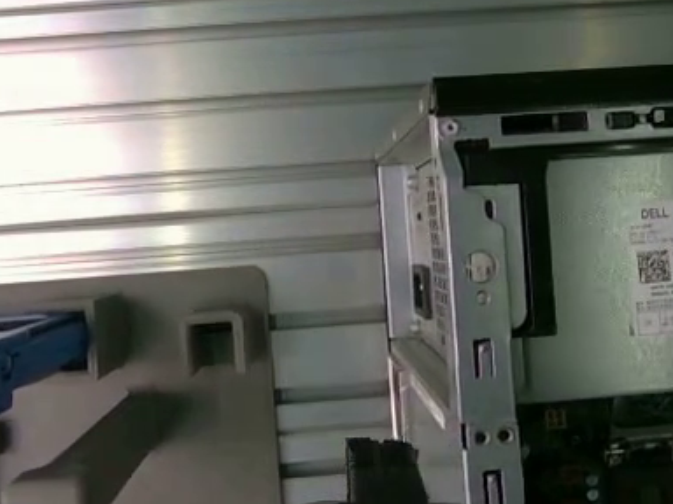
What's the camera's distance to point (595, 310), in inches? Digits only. 8.7
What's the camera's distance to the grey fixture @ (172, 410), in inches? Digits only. 14.5
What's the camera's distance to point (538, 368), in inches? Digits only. 8.7
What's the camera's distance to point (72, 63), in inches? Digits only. 14.4
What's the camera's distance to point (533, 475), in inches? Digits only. 14.2
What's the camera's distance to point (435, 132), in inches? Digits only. 8.2
